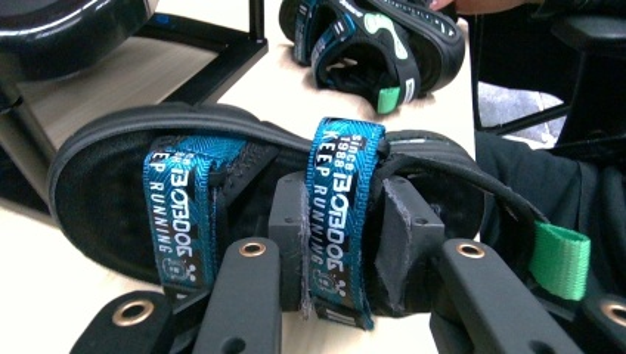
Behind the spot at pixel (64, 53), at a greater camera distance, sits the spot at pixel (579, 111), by 0.296 m.
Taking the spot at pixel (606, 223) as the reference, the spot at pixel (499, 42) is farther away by 1.014 m.
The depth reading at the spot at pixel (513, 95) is 1.648 m.
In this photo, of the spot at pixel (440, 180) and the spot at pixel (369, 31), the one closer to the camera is the spot at pixel (440, 180).
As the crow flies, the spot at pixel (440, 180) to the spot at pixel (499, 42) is 1.488 m.
